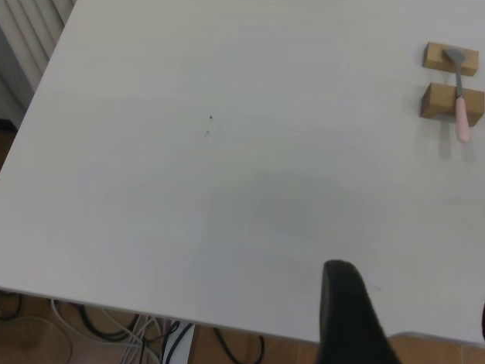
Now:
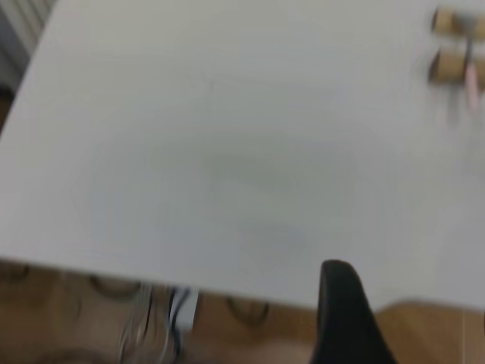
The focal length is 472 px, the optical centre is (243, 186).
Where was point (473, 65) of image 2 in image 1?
[462, 99]
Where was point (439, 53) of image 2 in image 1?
[430, 88]
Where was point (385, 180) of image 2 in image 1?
[380, 211]
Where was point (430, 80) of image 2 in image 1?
[422, 115]
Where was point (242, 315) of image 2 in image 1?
[238, 359]
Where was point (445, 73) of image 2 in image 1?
[436, 107]
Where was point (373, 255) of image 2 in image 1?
[370, 286]
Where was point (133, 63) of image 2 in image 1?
[131, 97]
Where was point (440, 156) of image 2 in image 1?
[434, 187]
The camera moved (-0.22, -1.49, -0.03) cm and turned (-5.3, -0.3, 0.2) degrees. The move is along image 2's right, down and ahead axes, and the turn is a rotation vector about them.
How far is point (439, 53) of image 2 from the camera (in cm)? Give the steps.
Same point in image 1: (430, 88)
Lens distortion: small
Without the rotation = (430, 88) rotated by (5.3, 0.3, -0.2) degrees = (437, 40)
Parallax in y = 40 - 53 = -13 px
Pixels from centre = 40 - 186 = -146 px
Depth = (focal length × move down - pixels from centre × move ahead) / parallax = (472 × (-1.49) - (-146) × (-0.03)) / (-13) = (-703.28 - 4.38) / (-13) = -707.66 / (-13) = 54.4 cm
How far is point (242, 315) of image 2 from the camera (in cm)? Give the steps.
Same point in image 1: (238, 359)
Lens distortion: small
Without the rotation = (238, 359) rotated by (5.3, 0.3, -0.2) degrees = (241, 311)
Parallax in y = 311 - 315 = -4 px, too small to triangulate
Estimated depth ≈ 142.7 cm
